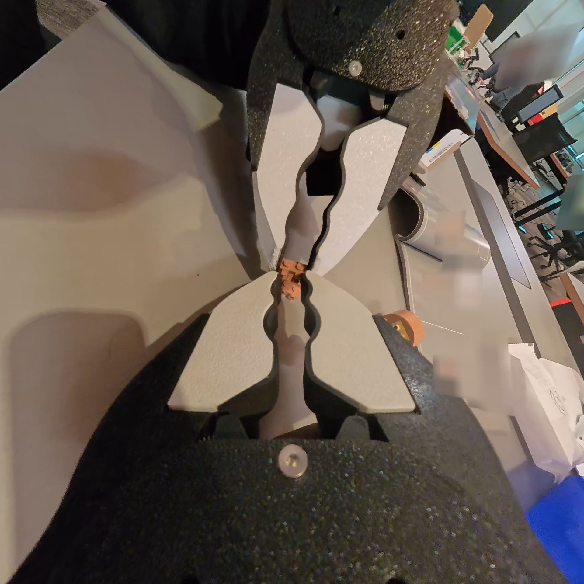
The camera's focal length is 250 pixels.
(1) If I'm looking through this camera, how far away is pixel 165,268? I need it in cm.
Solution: 14.2 centimeters
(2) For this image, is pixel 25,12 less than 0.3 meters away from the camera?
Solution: Yes
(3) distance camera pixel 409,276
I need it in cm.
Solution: 25.5 centimeters
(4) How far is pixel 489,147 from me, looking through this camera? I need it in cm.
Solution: 205.3 centimeters
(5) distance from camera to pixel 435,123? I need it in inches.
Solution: 4.8 inches
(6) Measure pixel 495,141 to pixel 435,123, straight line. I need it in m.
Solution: 2.422 meters
